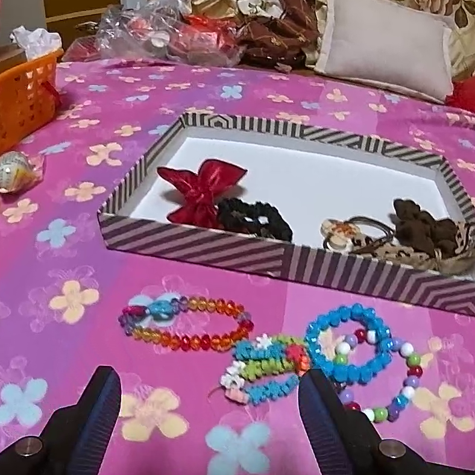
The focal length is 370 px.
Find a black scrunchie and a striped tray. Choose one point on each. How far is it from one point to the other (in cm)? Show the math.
Black scrunchie: pixel (234, 218), depth: about 29.4 cm
Striped tray: pixel (472, 294), depth: about 23.1 cm
Offset in the image plane: about 19.0 cm
Depth offset = 29.4 - 23.1 = 6.3 cm
Distance = sqrt(offset in the image plane^2 + depth offset^2) = sqrt(19.0^2 + 6.3^2) = 20.0 cm
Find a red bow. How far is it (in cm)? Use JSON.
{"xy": [201, 188], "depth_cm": 33.0}
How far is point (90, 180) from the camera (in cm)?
38.7
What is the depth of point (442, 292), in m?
0.24
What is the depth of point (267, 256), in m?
0.26
